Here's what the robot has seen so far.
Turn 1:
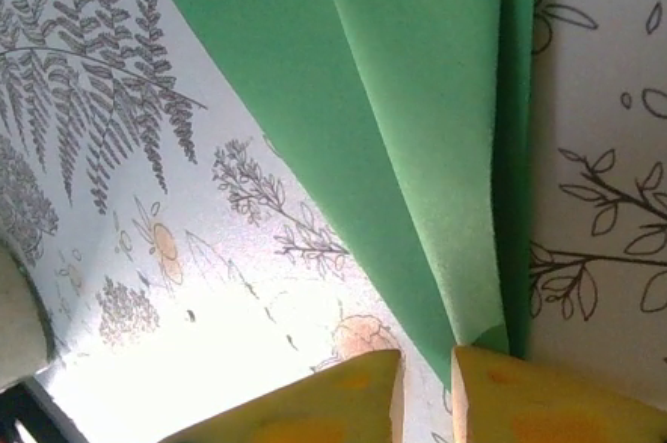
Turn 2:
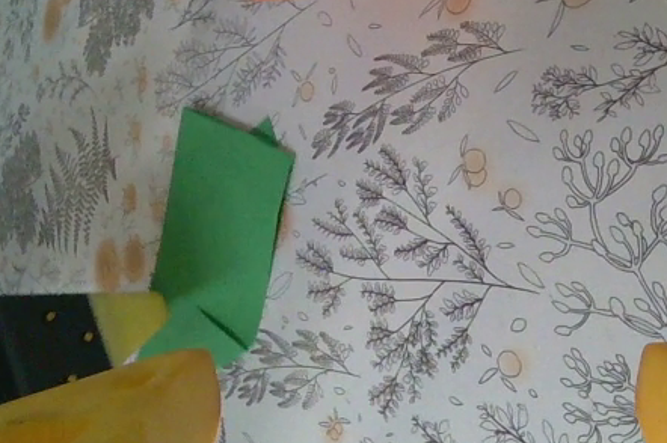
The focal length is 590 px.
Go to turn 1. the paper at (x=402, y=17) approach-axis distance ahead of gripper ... 1.1 cm.
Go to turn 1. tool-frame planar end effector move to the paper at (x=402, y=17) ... 0.4 cm to the left and 5.4 cm up.
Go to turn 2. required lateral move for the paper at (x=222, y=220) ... Left.
